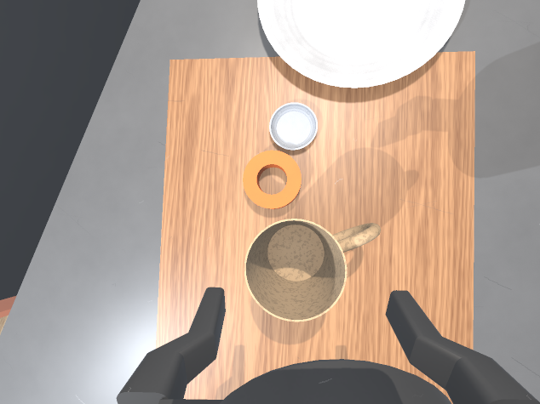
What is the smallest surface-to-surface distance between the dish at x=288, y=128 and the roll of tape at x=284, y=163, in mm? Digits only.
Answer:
6
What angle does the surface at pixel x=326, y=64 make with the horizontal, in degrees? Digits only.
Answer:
25
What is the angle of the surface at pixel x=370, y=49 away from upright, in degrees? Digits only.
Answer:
90
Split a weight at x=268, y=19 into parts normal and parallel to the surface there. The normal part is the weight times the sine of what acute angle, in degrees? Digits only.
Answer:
66
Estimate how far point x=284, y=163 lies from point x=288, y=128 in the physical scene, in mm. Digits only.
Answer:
46
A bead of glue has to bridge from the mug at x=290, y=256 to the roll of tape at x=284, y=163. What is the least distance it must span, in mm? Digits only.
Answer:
17
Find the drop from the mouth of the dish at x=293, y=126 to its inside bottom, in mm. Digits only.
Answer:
7
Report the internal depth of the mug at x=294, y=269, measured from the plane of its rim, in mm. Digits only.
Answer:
95
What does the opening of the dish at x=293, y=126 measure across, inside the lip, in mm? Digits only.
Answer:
49
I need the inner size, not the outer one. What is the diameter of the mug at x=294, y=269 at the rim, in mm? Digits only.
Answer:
73
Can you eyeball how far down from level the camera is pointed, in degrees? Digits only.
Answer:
84
